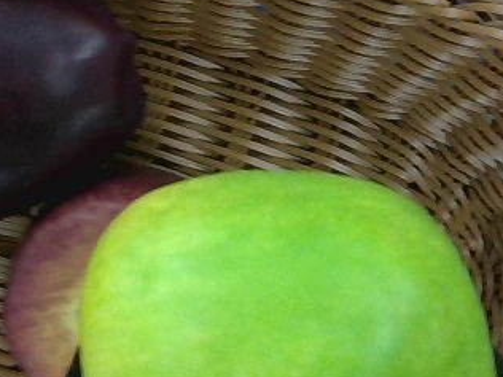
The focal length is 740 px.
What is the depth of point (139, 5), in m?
0.266
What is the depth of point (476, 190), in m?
0.292
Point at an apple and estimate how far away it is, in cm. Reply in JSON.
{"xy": [282, 322], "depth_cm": 11.7}
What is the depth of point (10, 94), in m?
0.211
